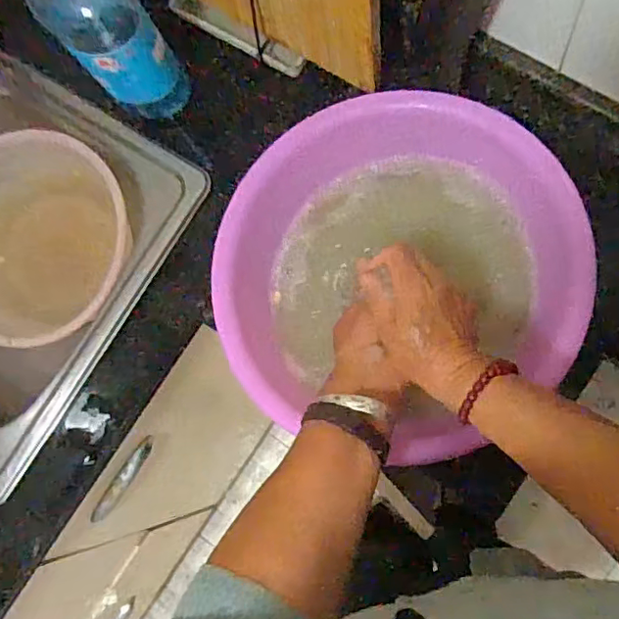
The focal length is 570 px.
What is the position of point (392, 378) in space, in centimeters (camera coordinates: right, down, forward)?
(6.5, 5.4, 43.3)

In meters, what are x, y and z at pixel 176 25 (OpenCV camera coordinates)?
(-0.144, -0.310, 0.689)

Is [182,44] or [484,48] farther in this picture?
[182,44]

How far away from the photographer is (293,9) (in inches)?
23.27

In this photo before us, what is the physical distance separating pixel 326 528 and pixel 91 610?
726 mm

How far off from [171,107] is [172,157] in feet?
0.200

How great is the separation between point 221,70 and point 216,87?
20mm

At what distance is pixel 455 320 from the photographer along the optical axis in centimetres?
41.9

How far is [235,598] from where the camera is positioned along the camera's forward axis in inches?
11.84

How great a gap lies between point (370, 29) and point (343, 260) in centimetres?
21.1

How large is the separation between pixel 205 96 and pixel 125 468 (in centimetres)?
46.1

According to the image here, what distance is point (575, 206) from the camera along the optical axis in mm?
484

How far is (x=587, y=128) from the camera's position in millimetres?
576

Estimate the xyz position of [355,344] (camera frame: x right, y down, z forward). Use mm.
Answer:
(37, 28, 445)

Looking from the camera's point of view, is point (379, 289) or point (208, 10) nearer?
point (379, 289)

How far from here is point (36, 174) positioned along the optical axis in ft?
2.725

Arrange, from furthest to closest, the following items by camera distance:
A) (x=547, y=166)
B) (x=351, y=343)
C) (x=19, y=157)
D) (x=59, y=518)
(x=19, y=157) > (x=59, y=518) > (x=547, y=166) > (x=351, y=343)

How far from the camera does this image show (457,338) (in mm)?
415

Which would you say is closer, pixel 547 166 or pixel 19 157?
pixel 547 166

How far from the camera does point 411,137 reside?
566 mm

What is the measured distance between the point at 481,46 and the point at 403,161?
0.138 m

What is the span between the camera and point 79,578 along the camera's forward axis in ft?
2.911

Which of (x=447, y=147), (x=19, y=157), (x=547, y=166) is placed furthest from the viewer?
(x=19, y=157)
